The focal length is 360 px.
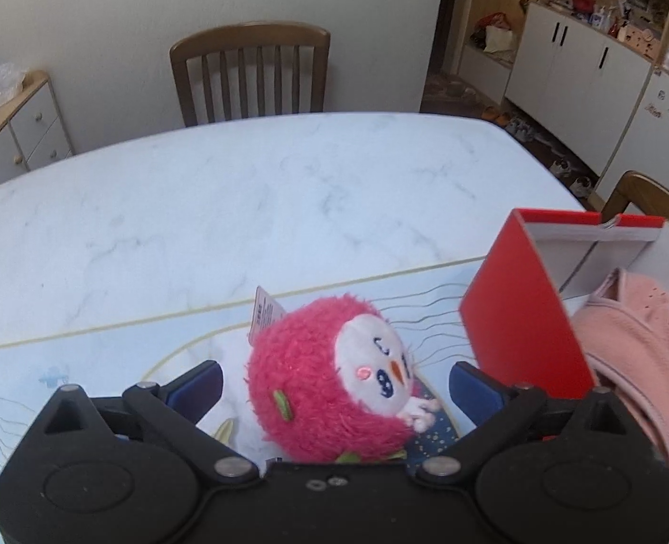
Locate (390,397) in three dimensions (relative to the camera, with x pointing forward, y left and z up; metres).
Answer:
(0.154, -0.025, -0.057)

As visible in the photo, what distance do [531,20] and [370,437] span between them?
8.636ft

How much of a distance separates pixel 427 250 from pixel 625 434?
0.863 feet

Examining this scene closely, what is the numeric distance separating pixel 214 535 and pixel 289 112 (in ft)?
3.716

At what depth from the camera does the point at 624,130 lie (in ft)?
4.274

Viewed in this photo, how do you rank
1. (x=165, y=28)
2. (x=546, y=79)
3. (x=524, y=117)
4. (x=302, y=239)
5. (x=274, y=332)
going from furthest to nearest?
(x=524, y=117) → (x=546, y=79) → (x=165, y=28) → (x=302, y=239) → (x=274, y=332)

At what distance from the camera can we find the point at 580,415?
6.9 cm

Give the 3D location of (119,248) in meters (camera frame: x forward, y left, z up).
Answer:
(0.295, 0.206, 0.023)

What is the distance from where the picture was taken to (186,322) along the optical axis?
253 mm

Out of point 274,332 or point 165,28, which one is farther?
point 165,28

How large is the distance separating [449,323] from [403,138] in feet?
0.908

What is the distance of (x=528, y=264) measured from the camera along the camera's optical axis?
6.98 inches

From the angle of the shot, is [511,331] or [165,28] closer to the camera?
[511,331]

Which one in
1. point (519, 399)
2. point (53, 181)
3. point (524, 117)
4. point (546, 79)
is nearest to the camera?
point (519, 399)

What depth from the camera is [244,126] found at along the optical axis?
43.8 cm

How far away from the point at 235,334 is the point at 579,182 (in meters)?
2.184

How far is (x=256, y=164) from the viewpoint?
38.2 cm

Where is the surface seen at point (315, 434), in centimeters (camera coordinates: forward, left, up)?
(14.8, 0.9, -7.3)

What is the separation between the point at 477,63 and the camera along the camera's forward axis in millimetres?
2319

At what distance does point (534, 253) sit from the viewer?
0.172m

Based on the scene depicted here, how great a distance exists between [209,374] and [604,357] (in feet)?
0.827

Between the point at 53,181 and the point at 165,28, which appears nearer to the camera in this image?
the point at 53,181

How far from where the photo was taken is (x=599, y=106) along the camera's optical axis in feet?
4.634
